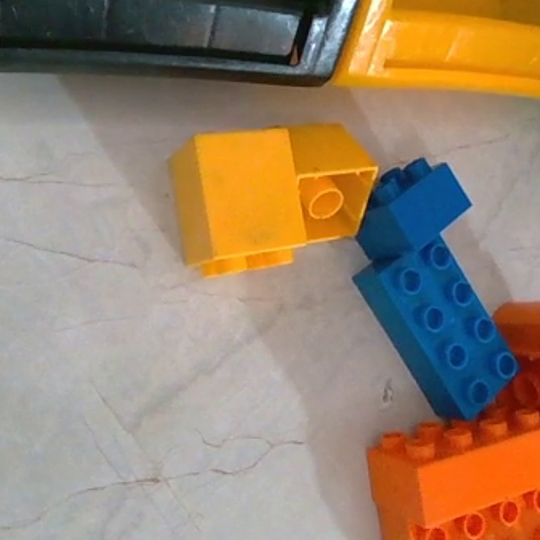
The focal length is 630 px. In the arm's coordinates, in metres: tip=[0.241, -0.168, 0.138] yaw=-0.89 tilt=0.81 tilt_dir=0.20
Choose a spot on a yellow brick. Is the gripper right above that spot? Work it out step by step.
Yellow brick: at (243, 198)
Where the gripper would land: (121, 390)
Gap right in the image ≈ 0.027 m
Gap up in the image ≈ 0.057 m
Image right, in the arm's axes = (cos(yaw), sin(yaw)) = (cos(-0.89), sin(-0.89)) = (0.629, -0.777)
Image up, in the arm's axes = (-sin(yaw), cos(yaw)) = (0.777, 0.629)
Move = gap right * image right + gap up * image up = 0.027 * (0.629, -0.777) + 0.057 * (0.777, 0.629) = (0.061, 0.015) m
Goal = tip + move = (0.241, -0.168) + (0.061, 0.015) = (0.302, -0.153) m
Distance to move = sqrt(0.061^2 + 0.015^2) = 0.063 m
Lined up (within 0.02 m)? 0.063 >= 0.02, so no
